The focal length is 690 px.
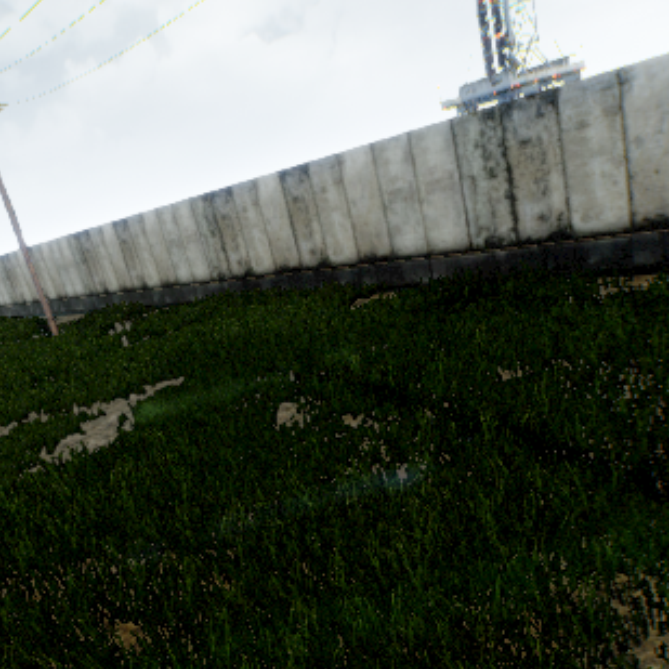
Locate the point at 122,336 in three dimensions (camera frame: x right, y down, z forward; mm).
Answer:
(-7167, 120, 22807)

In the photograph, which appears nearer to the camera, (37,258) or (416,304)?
(416,304)

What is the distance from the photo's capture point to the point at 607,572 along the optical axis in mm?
5464

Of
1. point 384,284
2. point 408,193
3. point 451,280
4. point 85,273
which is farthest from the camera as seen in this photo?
point 85,273

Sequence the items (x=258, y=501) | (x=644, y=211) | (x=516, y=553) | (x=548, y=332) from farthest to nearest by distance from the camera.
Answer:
1. (x=644, y=211)
2. (x=548, y=332)
3. (x=258, y=501)
4. (x=516, y=553)

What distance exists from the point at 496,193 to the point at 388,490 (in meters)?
10.5

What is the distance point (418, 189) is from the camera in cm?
1786

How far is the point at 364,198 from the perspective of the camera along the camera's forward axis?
62.8ft

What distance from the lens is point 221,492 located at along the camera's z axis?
7968 millimetres

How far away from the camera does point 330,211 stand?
66.1 ft

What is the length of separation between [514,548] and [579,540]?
52 centimetres

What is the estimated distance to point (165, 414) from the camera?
12.4 meters

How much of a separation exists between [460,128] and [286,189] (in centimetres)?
611

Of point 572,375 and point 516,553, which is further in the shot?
point 572,375

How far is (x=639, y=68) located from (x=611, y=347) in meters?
6.20

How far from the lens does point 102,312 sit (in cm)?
2952

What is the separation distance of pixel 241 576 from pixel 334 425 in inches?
164

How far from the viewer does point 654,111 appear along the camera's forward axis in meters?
13.9

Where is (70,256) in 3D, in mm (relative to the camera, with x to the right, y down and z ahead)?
(-12786, -3652, 33000)

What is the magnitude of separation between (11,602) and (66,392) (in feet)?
31.3

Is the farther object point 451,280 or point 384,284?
point 384,284

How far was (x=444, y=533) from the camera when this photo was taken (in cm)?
617

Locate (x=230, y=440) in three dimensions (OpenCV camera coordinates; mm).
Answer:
(-1509, 1535, 9693)
